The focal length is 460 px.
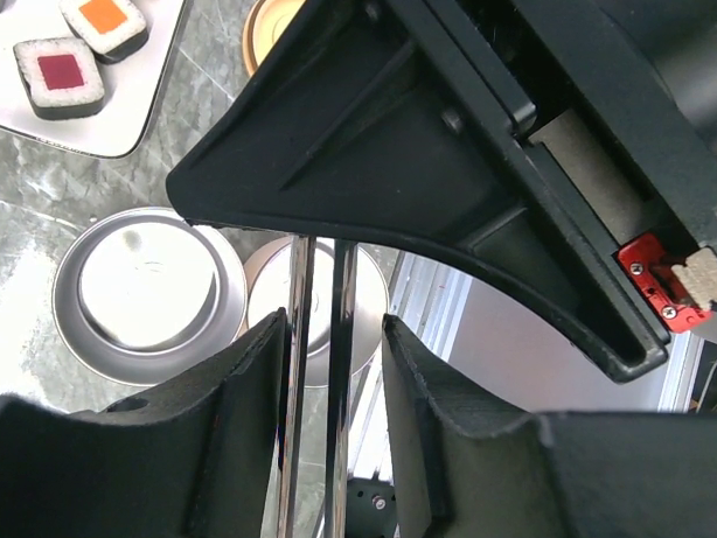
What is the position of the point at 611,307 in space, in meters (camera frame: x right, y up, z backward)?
(0.046, -0.007, -0.084)

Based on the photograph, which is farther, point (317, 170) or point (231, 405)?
point (317, 170)

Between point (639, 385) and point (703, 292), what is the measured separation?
0.68m

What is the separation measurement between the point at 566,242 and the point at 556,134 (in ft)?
0.08

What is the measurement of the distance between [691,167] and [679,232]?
0.038 ft

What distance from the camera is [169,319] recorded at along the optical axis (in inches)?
13.73

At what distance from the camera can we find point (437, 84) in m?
0.10

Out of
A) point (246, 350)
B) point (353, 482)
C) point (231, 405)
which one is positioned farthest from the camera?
point (353, 482)

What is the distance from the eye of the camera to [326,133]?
0.10 metres

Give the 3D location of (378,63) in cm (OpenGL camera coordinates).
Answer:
(0.5, 4.7, -10.4)

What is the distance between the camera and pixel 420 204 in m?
0.10

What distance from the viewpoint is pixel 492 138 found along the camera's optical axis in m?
0.09

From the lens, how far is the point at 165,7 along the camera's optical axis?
1.050ft

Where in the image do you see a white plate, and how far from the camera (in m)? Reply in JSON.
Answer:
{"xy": [120, 114], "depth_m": 0.309}

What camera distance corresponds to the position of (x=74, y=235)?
1.046ft

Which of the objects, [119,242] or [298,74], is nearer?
[298,74]

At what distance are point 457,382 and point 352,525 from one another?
1.338 ft

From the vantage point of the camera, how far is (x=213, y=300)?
36.6cm
